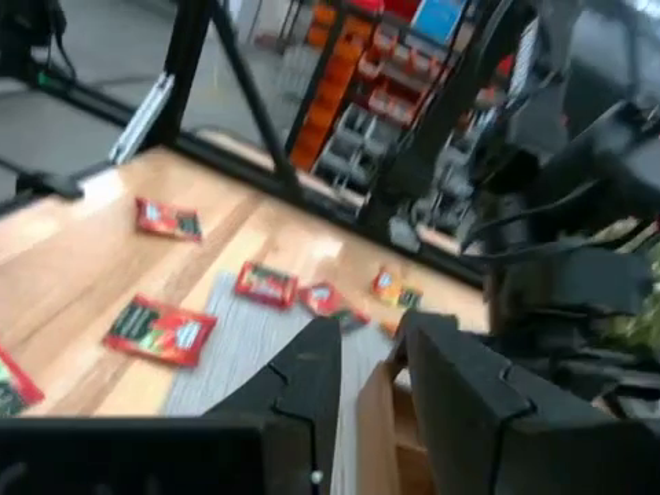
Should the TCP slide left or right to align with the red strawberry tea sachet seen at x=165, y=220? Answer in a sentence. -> Compared with the jaws, the red strawberry tea sachet seen at x=165, y=220 is off to the left.
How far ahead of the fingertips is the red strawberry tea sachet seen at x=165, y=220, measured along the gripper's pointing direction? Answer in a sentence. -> The red strawberry tea sachet seen at x=165, y=220 lies ahead of the gripper tips, along the gripper axis, by 39.1cm.
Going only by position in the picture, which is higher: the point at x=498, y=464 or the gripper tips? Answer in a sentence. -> In the picture, the gripper tips appear higher than the point at x=498, y=464.
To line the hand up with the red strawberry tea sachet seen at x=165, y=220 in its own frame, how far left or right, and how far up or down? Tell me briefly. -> You'd move 19.9cm left and 9.1cm down.
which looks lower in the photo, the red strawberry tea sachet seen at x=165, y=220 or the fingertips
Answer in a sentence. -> In the photo, the fingertips appear lower than the red strawberry tea sachet seen at x=165, y=220.
